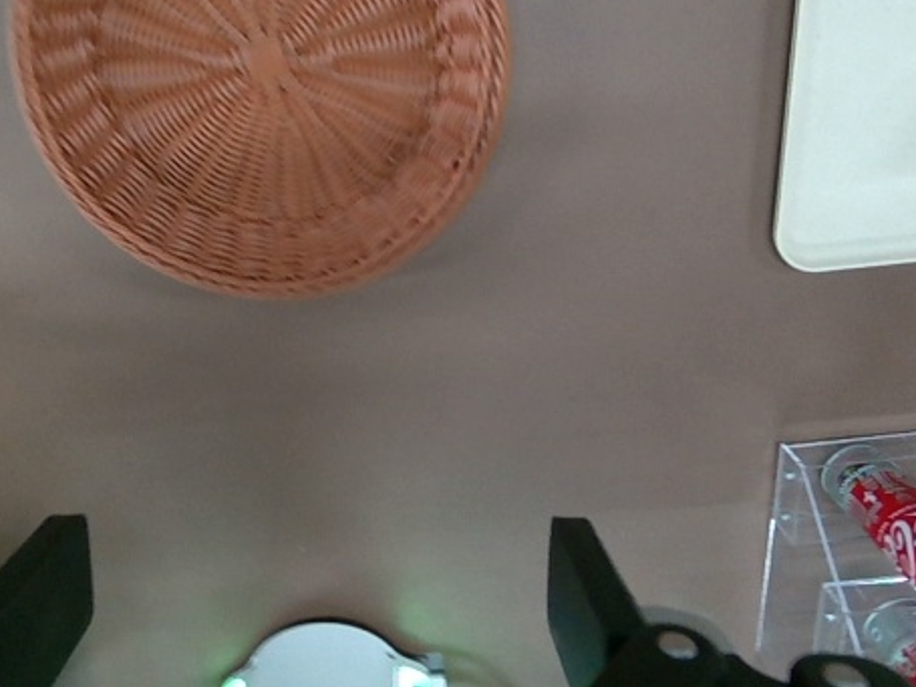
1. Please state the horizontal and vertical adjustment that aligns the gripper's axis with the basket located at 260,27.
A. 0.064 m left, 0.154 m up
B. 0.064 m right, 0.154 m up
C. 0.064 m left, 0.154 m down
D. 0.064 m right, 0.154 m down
A.
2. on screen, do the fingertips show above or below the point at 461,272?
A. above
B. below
B.
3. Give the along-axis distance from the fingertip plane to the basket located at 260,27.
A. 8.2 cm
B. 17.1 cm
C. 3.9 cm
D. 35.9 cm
D.
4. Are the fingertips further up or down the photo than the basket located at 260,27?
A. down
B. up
A.
